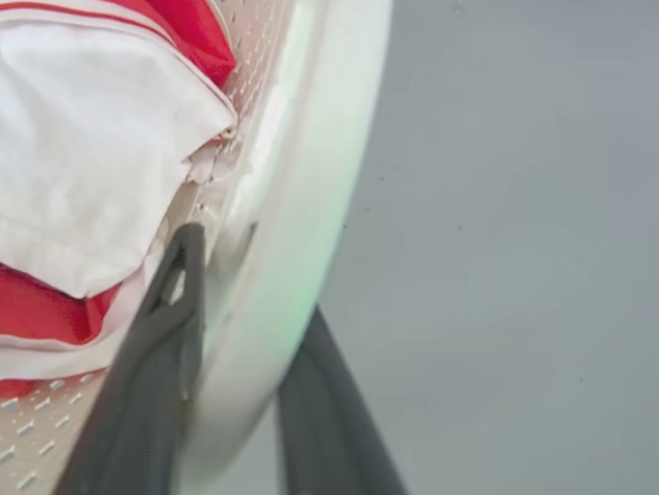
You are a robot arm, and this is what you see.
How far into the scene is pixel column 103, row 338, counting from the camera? 7.9 inches.
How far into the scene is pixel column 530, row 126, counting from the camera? 12.8 inches.
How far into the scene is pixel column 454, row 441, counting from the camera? 12.1 inches.
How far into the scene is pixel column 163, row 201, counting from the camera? 8.3 inches.
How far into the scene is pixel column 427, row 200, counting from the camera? 12.1 inches.
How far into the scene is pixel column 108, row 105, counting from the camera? 8.0 inches.
